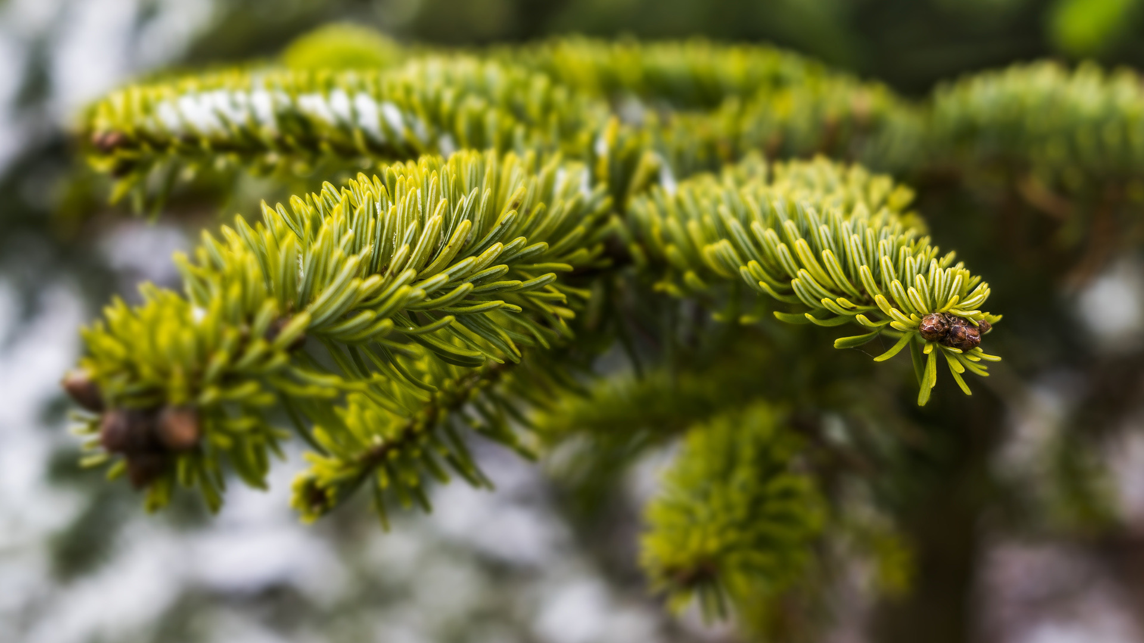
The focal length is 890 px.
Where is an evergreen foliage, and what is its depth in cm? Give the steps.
Pixel: (733, 515)
Edges: (683, 604), (774, 414)
Span in the image = √((774 - 683)² + (604 - 414)²) = 211 px
Physical span ≈ 5.6 cm
Depth = focal length × physical span / span in the image = 890 × 5.6 / 211 = 23.6 cm
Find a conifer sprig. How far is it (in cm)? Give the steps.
Pixel: (356, 303)
Edges: (90, 418), (608, 198)
Span in the image = √((608 - 90)² + (418 - 198)²) = 563 px
Physical span ≈ 9.4 cm
Depth = focal length × physical span / span in the image = 890 × 9.4 / 563 = 14.9 cm
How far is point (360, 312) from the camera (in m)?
0.147
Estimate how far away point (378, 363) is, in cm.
15.5
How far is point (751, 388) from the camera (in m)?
0.268
